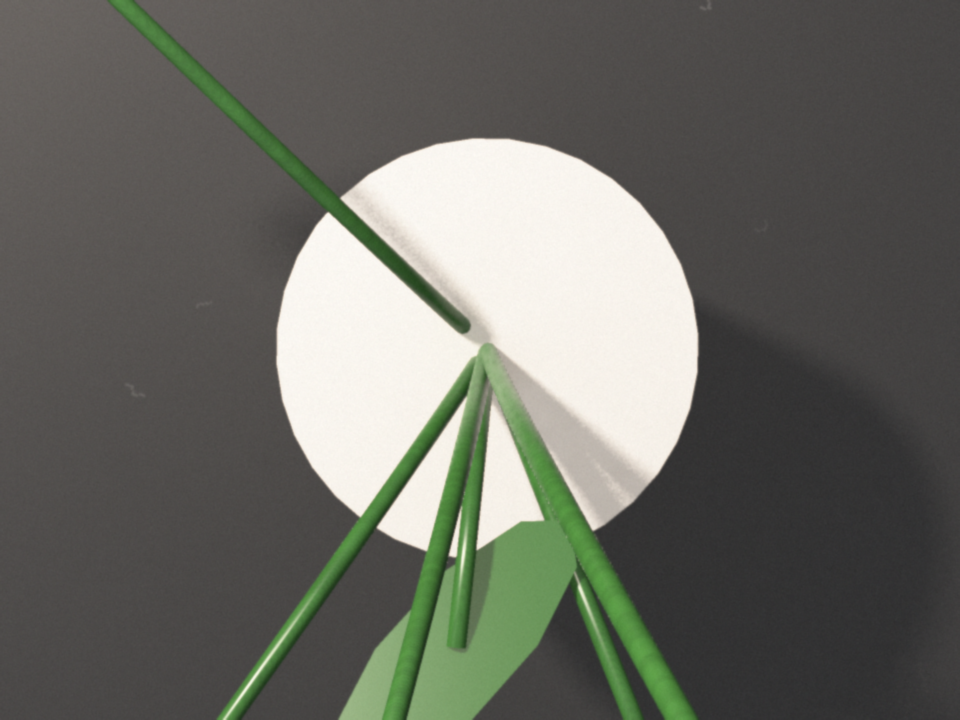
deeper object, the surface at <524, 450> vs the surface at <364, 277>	The surface at <364, 277>
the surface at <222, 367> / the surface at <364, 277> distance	3.8 inches
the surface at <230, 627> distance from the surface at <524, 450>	10.0 inches
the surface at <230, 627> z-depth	26.9 inches
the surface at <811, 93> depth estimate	26.8 inches
